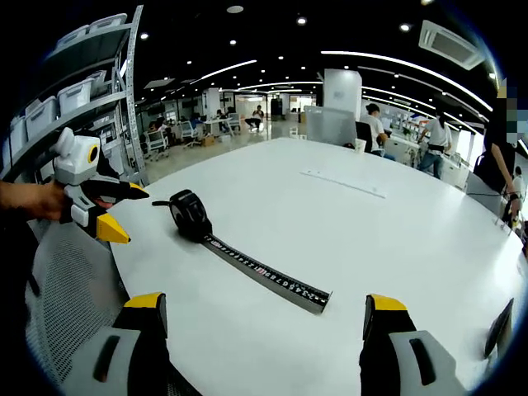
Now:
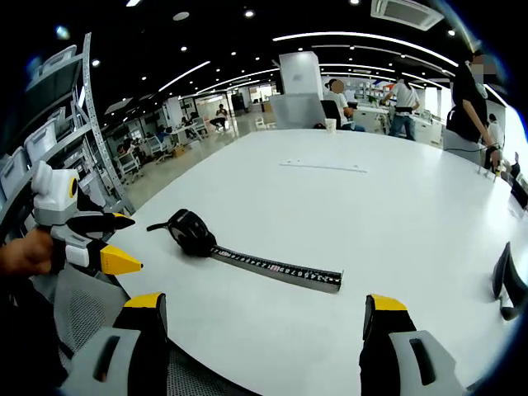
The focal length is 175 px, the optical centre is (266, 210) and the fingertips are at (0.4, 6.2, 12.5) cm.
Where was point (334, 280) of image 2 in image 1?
[320, 300]
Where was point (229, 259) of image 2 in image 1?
[219, 251]
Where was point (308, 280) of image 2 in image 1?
[292, 292]
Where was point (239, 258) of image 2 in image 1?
[229, 252]
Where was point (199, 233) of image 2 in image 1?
[196, 217]
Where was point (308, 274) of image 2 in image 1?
[294, 286]
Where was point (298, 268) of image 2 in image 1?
[285, 277]
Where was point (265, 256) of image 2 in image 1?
[254, 257]
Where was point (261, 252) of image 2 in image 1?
[253, 252]
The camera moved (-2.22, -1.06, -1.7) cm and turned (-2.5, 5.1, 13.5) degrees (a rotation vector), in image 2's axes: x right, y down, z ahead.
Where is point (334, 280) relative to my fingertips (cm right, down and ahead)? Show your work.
In image 1: (320, 300)
Lens distortion: noticeable, but triangulation still works here
Without the rotation = (320, 300) rotated by (2.5, -5.1, -13.5) degrees = (320, 276)
Shift in x = 320 - 334 = -14 px
Pixels from centre = 320 - 266 = 54 px
Depth = (focal length · move right - pixels from centre · move ahead) / shift = (175 · (-2.22) - 54 · (-1.7)) / (-14) = (-388.5 - (-91.8)) / (-14) = -296.7 / (-14) = 21.2 cm
Right of the camera ≈ 9.3 cm
Down from the camera ≈ 9.5 cm
From the fingertips = (right, down, depth) - fingertips = (9.3, 9.5, 21.2) - (0.4, 6.2, 12.5) = (8.9, 3.3, 8.7) cm
Would closing now pinch that exact spot? no
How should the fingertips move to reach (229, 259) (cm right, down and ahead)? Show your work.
In image 1: (219, 251)
Lens distortion: small
Without the rotation = (219, 251) rotated by (2.5, -5.1, -13.5) degrees = (213, 256)
Shift in x = 213 - 229 = -16 px
Pixels from centre = 213 - 266 = -53 px
Depth = (focal length · move right - pixels from centre · move ahead) / shift = (175 · (-2.22) - (-53) · (-1.7)) / (-16) = (-388.5 - 90.1) / (-16) = -478.6 / (-16) = 29.9 cm
Right of the camera ≈ -6.5 cm
Down from the camera ≈ 8.7 cm
From the fingertips = (right, down, depth) - fingertips = (-6.5, 8.7, 29.9) - (0.4, 6.2, 12.5) = (-6.9, 2.5, 17.4) cm
Would closing now pinch that exact spot? no
